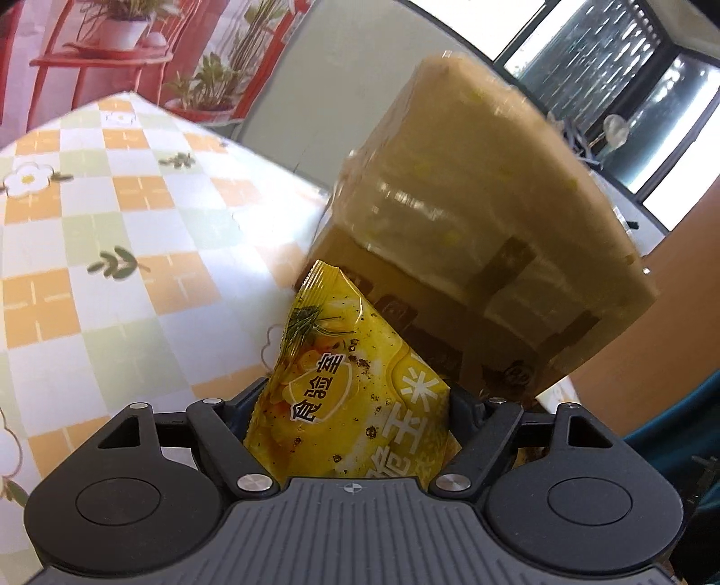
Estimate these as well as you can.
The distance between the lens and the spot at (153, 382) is 0.158m.
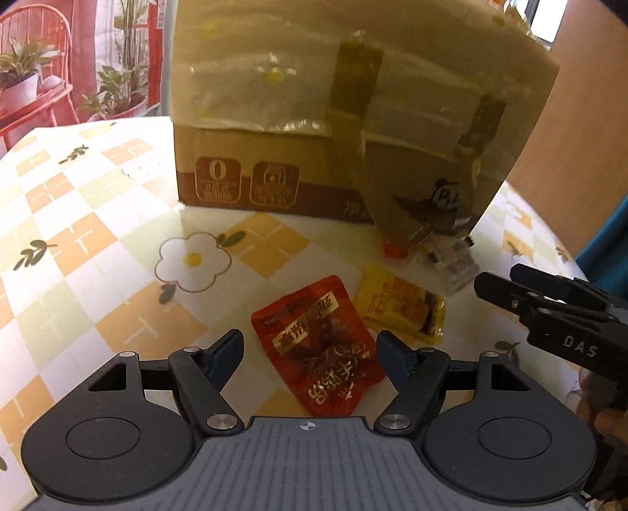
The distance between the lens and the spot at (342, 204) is 0.253m.
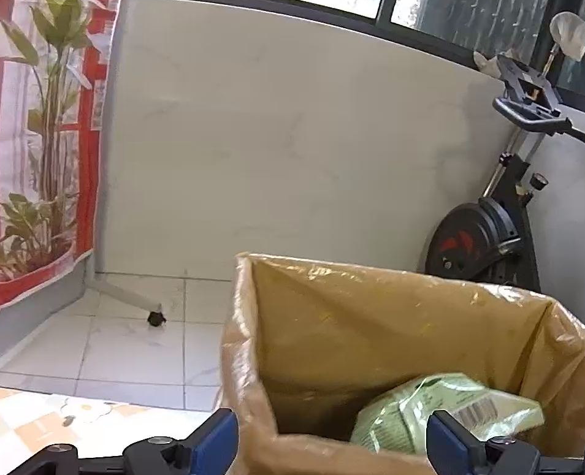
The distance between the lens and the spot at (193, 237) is 1.547m.
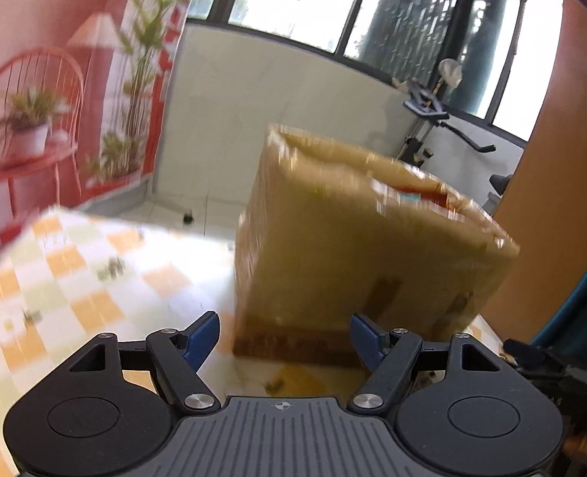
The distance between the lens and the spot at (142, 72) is 0.841m.
